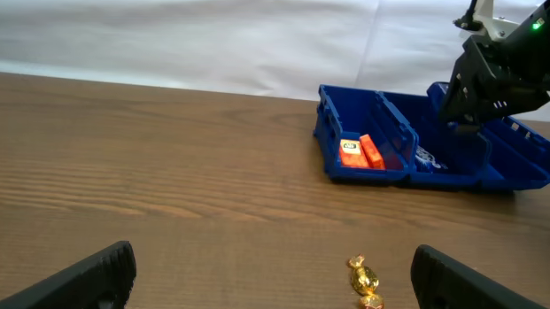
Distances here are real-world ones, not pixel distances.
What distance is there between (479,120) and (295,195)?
254 millimetres

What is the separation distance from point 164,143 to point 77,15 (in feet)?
1.115

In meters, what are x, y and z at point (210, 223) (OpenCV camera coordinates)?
(-0.071, 0.076, 0.313)

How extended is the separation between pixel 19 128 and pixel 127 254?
0.460 metres

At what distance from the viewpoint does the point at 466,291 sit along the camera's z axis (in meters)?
0.068

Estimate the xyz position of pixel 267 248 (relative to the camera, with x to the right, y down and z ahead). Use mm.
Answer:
(-8, 97, 296)

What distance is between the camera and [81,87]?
0.550 metres

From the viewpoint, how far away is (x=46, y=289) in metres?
0.066

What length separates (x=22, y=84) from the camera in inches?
20.80

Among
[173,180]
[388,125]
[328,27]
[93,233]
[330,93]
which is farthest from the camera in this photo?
[328,27]

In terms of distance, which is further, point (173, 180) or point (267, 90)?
point (267, 90)

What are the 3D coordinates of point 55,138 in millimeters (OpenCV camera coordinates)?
(-317, -23, 403)

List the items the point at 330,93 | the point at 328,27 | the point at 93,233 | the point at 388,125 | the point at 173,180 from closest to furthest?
the point at 93,233, the point at 173,180, the point at 388,125, the point at 330,93, the point at 328,27

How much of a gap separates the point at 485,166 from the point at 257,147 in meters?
0.322

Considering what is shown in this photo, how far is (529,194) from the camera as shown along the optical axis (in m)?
0.437

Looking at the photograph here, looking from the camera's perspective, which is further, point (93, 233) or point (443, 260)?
point (93, 233)

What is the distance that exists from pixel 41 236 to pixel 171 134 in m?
0.222

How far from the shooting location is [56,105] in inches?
18.85

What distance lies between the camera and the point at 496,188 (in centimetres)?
41.0

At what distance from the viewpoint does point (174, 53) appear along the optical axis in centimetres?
57.5

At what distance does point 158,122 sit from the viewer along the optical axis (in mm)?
475

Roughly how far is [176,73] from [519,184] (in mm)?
613
